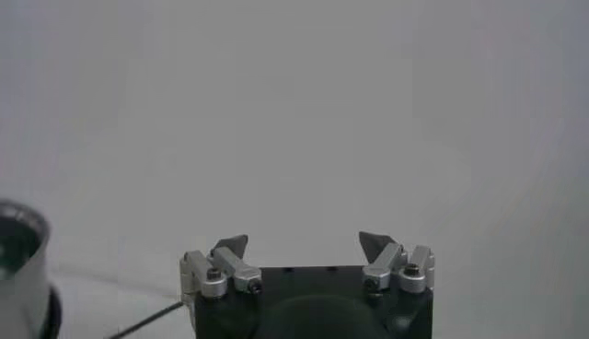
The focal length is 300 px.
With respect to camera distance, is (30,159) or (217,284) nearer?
(217,284)

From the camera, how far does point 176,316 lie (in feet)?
1.498

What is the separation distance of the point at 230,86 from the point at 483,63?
31.4cm

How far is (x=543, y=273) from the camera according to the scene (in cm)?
39.9

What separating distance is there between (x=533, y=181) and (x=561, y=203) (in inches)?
1.75

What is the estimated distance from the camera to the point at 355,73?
38.0cm

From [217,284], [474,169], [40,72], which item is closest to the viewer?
[217,284]

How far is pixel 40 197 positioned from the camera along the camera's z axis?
1.677 feet

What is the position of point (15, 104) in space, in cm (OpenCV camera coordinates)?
(-44.1, -11.0, 47.0)

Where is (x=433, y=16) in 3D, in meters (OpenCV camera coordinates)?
(0.159, -0.185, 0.350)

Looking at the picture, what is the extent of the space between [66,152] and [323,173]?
411 mm

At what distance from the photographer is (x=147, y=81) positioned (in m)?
0.426

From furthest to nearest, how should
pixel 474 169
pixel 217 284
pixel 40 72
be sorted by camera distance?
pixel 40 72, pixel 474 169, pixel 217 284

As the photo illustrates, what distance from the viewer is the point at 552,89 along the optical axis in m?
0.348

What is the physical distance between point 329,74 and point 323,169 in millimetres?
125

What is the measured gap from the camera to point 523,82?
1.152 ft

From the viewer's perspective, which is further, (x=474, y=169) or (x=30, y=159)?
(x=30, y=159)

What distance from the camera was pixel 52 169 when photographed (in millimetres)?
493

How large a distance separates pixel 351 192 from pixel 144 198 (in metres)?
0.319

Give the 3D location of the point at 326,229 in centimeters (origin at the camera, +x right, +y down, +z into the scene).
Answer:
(4.2, 7.8, 43.5)

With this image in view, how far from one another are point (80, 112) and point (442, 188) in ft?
1.754

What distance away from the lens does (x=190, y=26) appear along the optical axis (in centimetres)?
39.7

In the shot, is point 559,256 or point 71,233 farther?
point 71,233
